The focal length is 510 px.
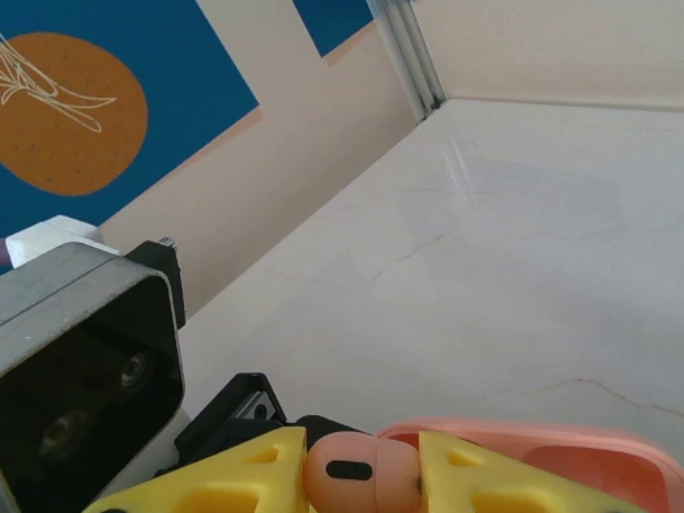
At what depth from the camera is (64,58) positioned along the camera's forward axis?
1.729ft

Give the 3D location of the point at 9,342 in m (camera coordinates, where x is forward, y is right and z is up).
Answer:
(0.079, -0.051, -0.013)

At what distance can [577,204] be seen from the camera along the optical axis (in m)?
0.444

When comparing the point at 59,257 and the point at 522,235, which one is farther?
the point at 522,235

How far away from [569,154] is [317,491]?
0.498 metres

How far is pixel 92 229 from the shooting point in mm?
130

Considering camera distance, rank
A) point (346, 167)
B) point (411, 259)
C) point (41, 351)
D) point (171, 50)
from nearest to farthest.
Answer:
point (41, 351)
point (411, 259)
point (171, 50)
point (346, 167)

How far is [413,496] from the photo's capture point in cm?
8.0

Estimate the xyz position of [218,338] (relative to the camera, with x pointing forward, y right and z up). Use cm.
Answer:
(54.2, -13.0, -8.7)

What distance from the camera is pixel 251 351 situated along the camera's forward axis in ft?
1.641

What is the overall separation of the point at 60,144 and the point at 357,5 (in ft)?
1.331

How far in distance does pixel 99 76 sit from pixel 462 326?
0.451 m

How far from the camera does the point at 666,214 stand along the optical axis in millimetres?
389

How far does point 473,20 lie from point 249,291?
42.7 centimetres

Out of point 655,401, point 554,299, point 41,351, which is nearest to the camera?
point 41,351

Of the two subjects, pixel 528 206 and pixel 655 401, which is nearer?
pixel 655 401

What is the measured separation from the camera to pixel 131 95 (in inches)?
22.42

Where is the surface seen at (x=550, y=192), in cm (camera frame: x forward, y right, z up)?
(47.3, 19.4, 5.9)

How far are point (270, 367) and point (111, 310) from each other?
39.1cm

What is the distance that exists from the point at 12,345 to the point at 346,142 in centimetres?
68.7

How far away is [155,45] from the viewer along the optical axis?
22.40 inches

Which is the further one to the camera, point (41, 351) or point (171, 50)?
point (171, 50)

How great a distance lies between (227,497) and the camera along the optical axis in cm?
7.0
